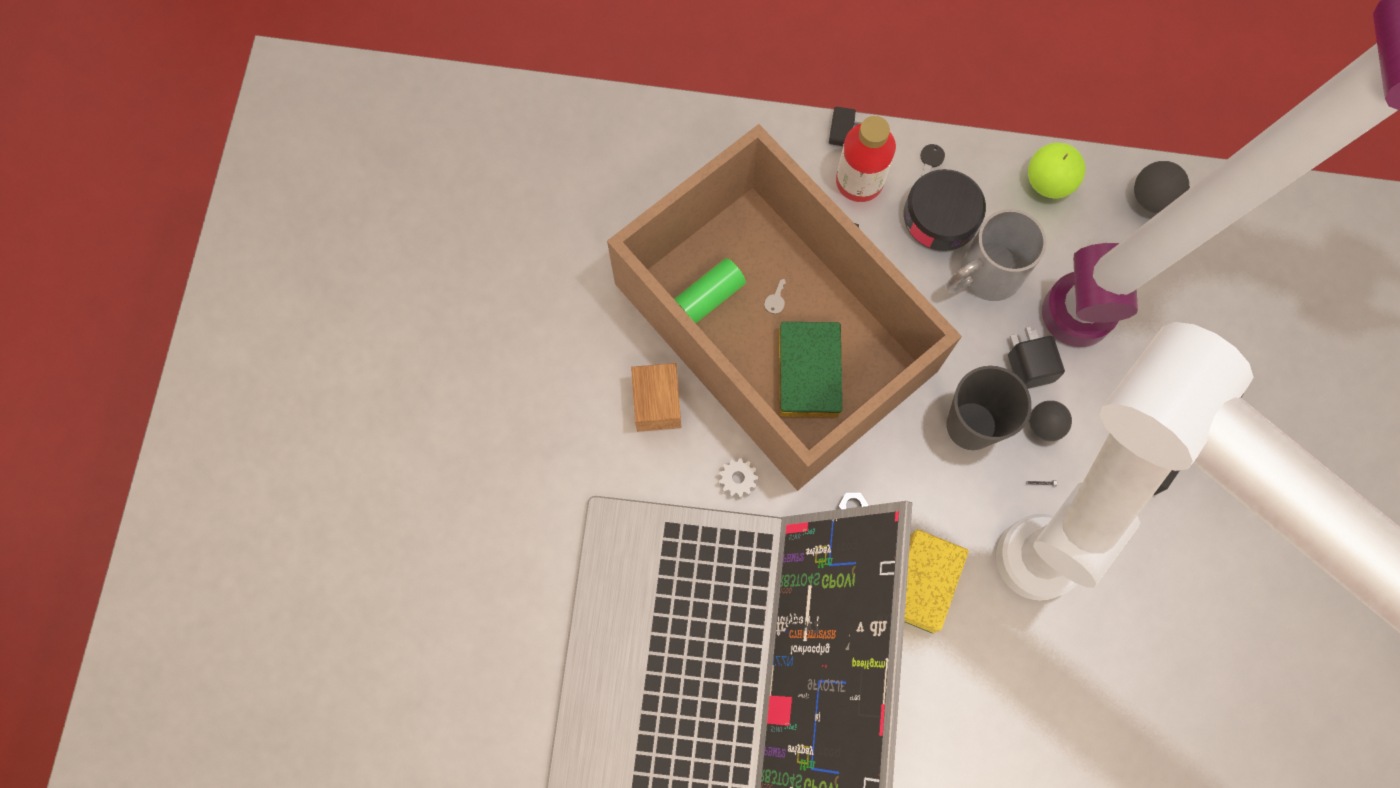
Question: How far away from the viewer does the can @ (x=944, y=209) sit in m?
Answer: 1.27 m

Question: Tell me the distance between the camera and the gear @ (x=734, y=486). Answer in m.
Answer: 1.21 m

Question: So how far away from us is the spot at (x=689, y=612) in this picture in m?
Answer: 1.18 m

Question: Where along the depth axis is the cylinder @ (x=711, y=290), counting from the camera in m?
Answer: 1.24 m

